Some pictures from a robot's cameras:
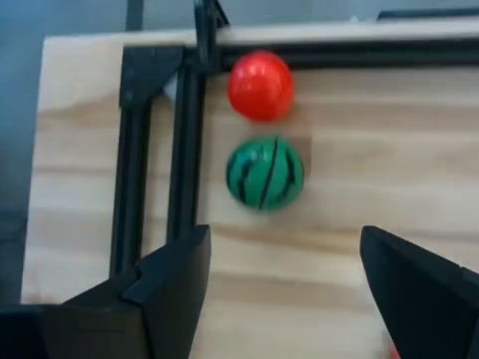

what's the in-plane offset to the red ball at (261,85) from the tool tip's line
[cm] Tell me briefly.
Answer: 1 centimeter left and 4 centimeters up, then it's aligned.
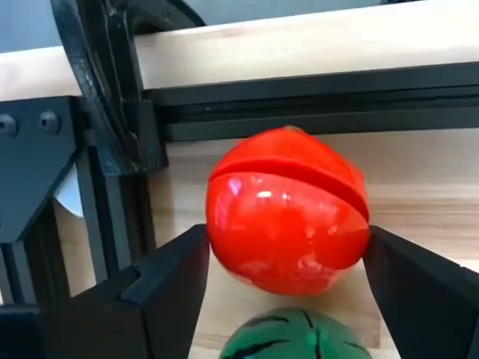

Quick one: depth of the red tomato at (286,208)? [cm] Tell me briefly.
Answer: About 9 centimeters from the camera.
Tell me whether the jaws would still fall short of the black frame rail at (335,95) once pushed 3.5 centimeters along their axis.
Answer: nope
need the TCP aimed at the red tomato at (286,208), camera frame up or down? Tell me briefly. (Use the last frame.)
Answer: Up, in the image.
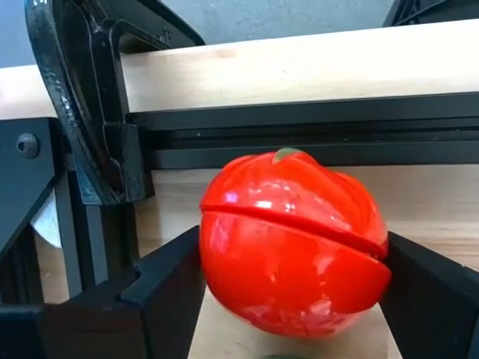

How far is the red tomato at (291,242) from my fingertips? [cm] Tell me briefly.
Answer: Close to 4 centimeters.
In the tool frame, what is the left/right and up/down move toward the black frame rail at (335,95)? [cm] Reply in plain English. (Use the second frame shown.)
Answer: 2 centimeters right and 5 centimeters up in the end effector's frame.
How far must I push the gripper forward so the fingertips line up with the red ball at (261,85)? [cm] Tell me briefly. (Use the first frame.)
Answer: Something like 17 centimeters.
